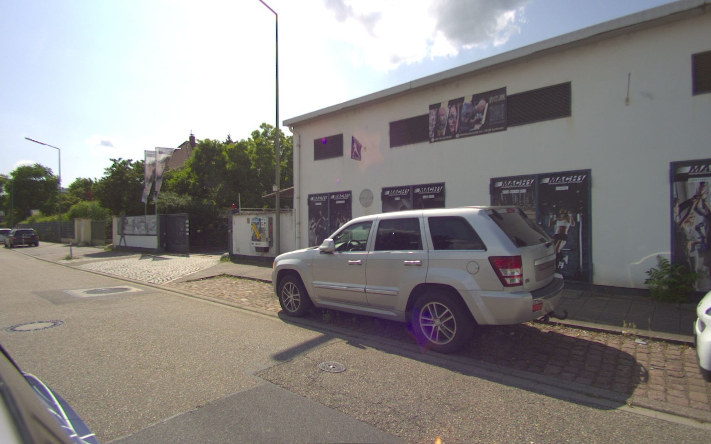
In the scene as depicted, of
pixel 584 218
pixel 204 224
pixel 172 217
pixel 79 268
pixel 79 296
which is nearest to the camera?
pixel 584 218

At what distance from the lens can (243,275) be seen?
10.9m

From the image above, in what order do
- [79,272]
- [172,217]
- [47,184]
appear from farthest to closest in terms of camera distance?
[47,184] → [172,217] → [79,272]

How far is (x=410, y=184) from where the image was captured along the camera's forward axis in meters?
9.25

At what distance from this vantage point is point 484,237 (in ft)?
13.3

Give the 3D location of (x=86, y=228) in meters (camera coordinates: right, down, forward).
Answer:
(-20.76, 0.63, 29.16)

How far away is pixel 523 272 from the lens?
12.8ft

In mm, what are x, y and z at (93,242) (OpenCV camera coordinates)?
(-19983, 1665, 28768)

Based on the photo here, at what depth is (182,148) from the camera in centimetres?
4361

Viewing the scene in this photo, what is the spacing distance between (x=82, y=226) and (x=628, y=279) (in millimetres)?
36003

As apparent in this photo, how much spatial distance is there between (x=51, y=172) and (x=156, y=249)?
185 ft

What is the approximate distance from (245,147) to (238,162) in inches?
41.4

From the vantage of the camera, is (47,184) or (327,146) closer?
(327,146)

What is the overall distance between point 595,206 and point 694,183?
1.34 metres

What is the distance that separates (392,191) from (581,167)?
4.20 m

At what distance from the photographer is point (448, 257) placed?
14.1ft

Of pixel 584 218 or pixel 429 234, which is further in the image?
pixel 584 218

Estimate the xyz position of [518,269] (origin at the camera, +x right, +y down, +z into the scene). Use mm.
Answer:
(1799, 511, 3946)

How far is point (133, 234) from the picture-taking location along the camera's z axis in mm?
21815

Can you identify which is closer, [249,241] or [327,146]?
[327,146]

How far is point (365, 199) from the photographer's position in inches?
401

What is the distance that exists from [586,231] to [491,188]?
192 cm

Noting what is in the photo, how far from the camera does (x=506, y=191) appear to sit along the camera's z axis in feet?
25.1
